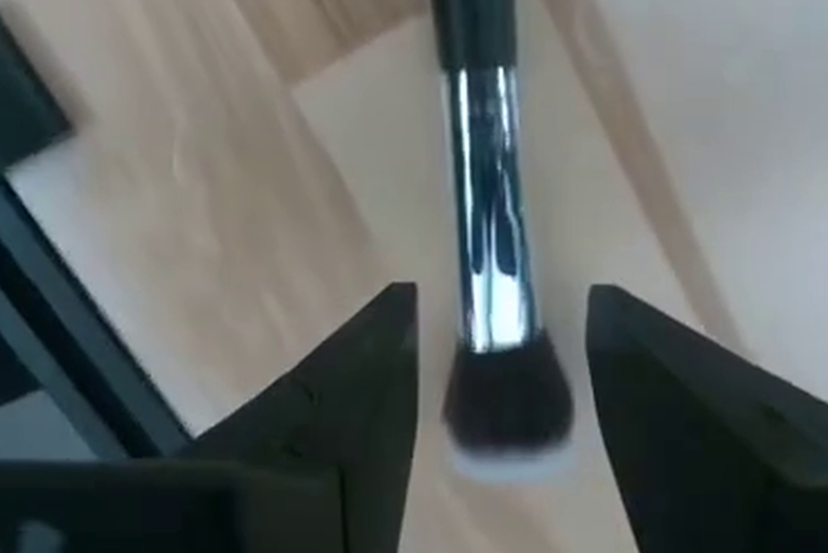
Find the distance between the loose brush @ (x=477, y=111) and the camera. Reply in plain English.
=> The loose brush @ (x=477, y=111) sits 10.7 cm from the camera.
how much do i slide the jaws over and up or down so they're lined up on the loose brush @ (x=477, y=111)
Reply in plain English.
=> Aiming the tool tip at the loose brush @ (x=477, y=111) without moving forward requires 0.4 cm left and 2.8 cm up.
